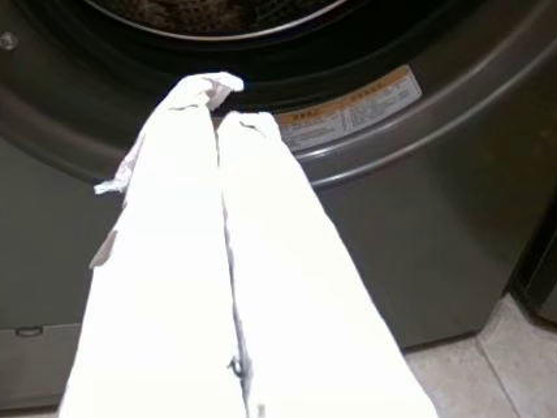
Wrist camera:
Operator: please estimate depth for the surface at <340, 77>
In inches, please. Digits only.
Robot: 27.4
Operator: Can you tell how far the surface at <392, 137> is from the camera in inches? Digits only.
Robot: 28.7
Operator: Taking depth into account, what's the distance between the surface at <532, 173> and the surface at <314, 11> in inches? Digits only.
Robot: 9.8
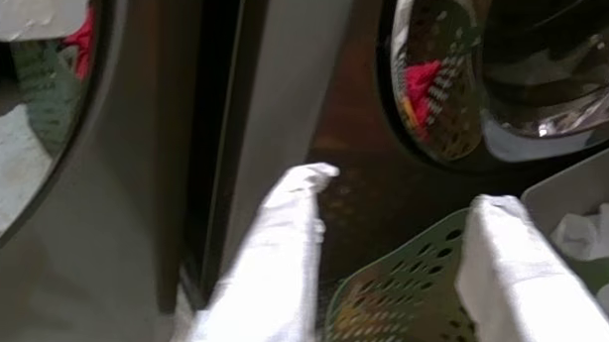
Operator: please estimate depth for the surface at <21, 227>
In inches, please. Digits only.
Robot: 17.2
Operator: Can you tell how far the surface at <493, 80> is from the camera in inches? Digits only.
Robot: 20.9
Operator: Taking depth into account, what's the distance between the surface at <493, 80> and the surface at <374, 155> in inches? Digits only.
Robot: 4.5
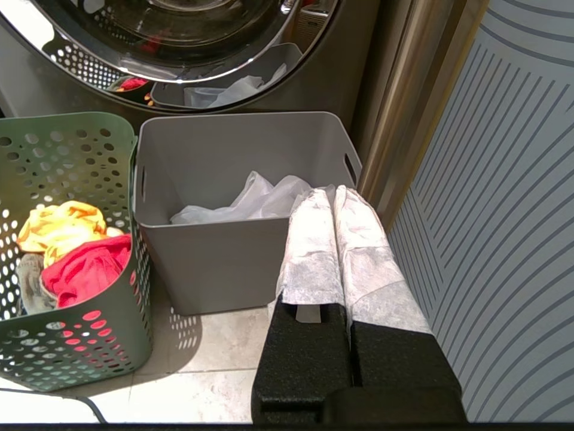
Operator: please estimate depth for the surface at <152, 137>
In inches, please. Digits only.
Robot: 27.2
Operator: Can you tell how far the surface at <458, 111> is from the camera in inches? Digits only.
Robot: 12.7
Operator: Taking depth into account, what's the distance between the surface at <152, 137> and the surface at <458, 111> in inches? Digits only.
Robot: 21.1
